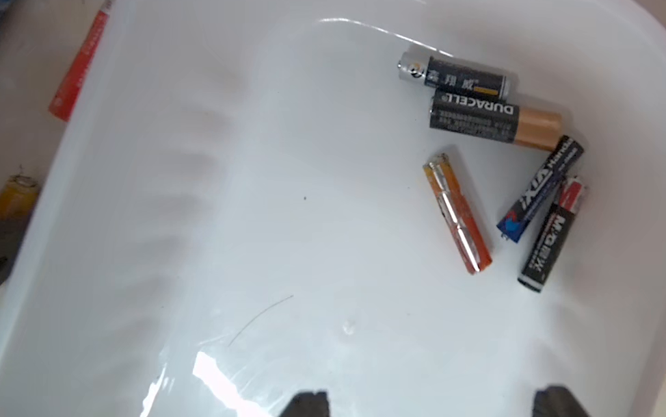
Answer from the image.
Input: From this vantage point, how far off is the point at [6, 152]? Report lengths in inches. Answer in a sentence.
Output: Relative to the camera, the point at [6, 152] sits at a depth of 8.5 in.
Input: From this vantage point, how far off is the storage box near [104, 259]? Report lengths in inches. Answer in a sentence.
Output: Relative to the camera, the storage box near [104, 259] sits at a depth of 6.1 in.
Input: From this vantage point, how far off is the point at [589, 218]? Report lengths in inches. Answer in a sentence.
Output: Relative to the camera, the point at [589, 218] sits at a depth of 6.5 in.
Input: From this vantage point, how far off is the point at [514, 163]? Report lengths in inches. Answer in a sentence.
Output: Relative to the camera, the point at [514, 163] sits at a depth of 6.6 in.
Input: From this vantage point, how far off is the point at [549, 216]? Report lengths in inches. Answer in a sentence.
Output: Relative to the camera, the point at [549, 216] sits at a depth of 6.4 in.
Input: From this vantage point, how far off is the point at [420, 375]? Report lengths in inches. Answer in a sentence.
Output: Relative to the camera, the point at [420, 375] sits at a depth of 7.2 in.
